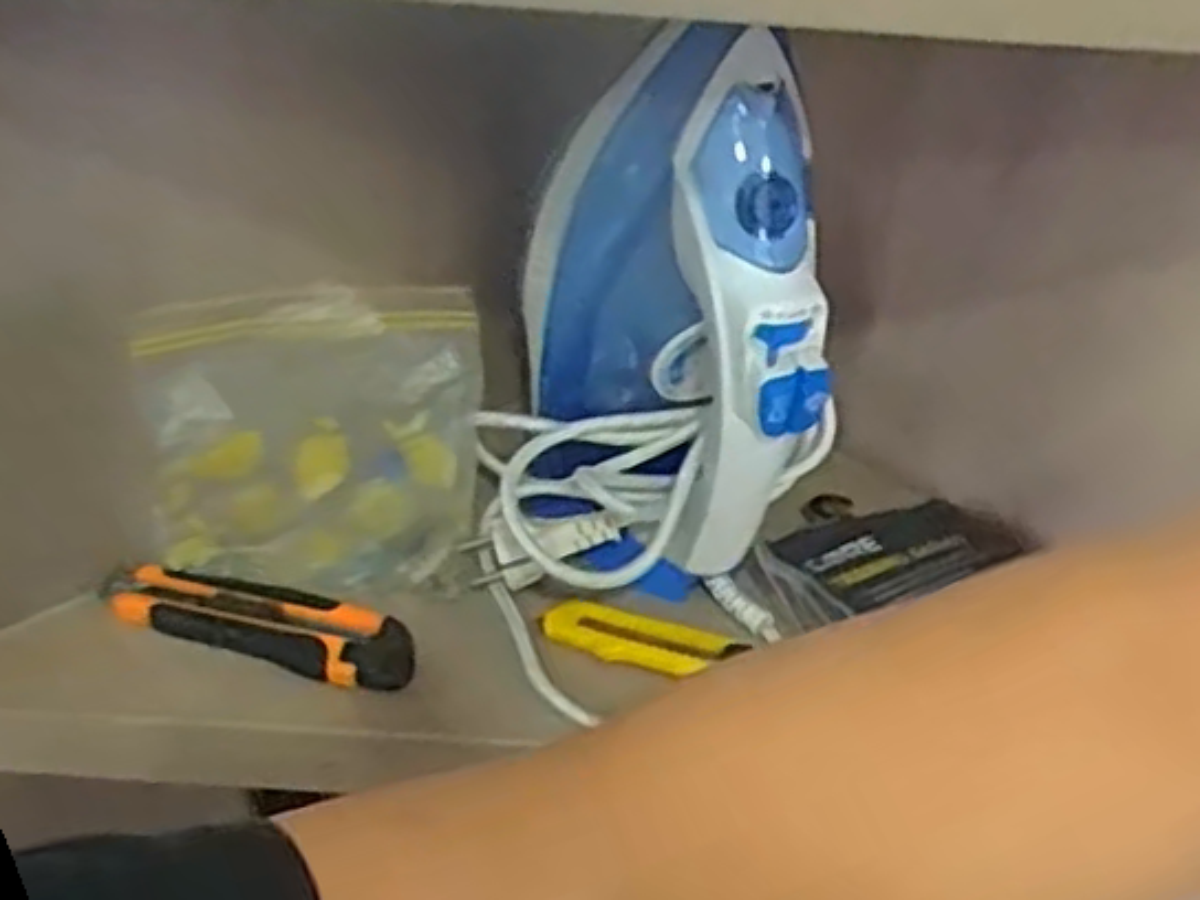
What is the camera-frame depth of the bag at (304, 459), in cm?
59.3
